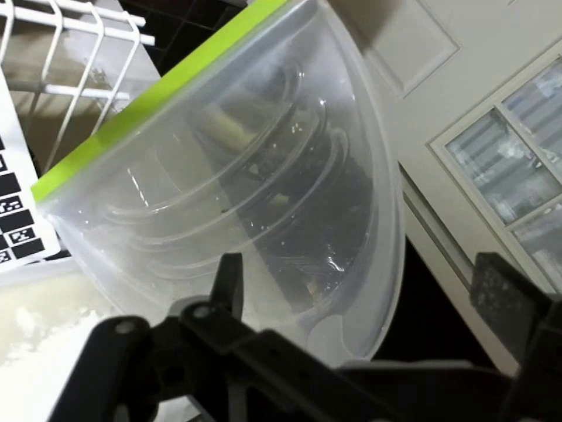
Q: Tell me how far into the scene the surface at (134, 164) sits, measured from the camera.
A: 0.265 m
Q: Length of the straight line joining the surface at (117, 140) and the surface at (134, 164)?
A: 0.017 m
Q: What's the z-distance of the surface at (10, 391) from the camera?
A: 0.411 m
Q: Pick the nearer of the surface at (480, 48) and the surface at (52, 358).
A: The surface at (52, 358)
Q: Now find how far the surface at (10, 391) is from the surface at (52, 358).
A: 0.046 m
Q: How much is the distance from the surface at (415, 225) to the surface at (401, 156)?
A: 0.229 m
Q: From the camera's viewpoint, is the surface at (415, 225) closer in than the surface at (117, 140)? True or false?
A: False
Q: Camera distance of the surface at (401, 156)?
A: 1.362 m
